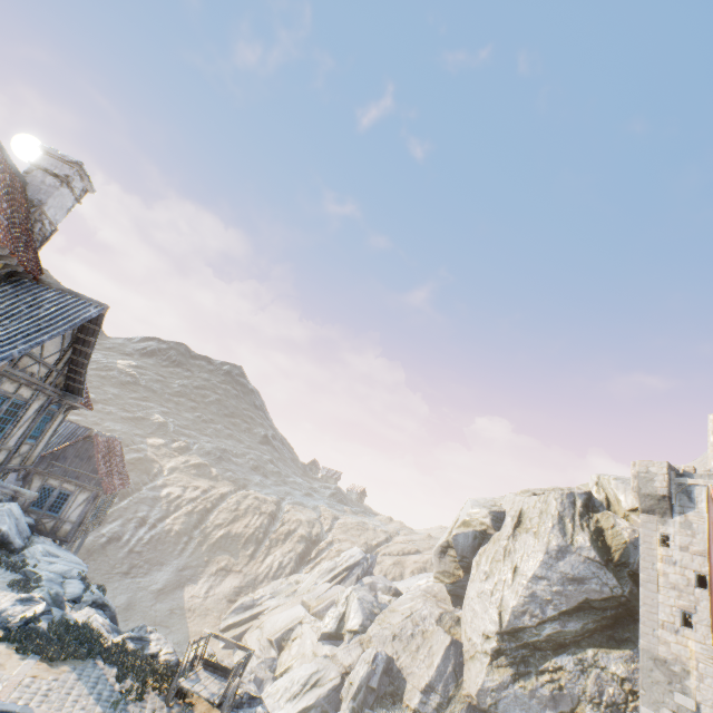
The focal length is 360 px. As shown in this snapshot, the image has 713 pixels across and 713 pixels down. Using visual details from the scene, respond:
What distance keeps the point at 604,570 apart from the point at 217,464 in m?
68.7

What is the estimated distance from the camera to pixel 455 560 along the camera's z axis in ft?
110

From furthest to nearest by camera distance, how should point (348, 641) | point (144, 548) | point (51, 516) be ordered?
point (144, 548) → point (348, 641) → point (51, 516)

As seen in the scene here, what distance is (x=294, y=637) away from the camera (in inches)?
1283

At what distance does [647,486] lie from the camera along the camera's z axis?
20.3 metres

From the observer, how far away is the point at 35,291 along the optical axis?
11.1 meters

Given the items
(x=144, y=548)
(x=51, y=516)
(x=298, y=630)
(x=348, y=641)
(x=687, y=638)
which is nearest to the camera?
(x=687, y=638)

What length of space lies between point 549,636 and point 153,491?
52.3 metres

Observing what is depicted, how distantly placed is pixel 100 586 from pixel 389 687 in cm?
2132

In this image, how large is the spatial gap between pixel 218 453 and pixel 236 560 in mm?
33516

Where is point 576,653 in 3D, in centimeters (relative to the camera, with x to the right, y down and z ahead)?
(1251, 1688, 2027)

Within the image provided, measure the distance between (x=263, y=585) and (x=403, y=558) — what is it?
21287 mm

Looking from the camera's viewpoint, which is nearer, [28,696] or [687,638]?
[28,696]

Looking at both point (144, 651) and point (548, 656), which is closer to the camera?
point (144, 651)

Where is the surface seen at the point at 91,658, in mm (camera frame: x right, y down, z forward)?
(-8442, 9651, 11375)

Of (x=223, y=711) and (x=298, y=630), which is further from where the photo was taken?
(x=298, y=630)

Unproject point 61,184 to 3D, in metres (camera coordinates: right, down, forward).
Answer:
(-10.69, -6.25, 12.94)

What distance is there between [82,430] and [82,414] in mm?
50754

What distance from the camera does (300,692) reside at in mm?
25594

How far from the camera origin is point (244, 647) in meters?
11.9

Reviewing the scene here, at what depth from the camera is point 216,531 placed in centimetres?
5041

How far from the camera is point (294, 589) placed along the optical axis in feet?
136

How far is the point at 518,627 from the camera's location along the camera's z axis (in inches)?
869
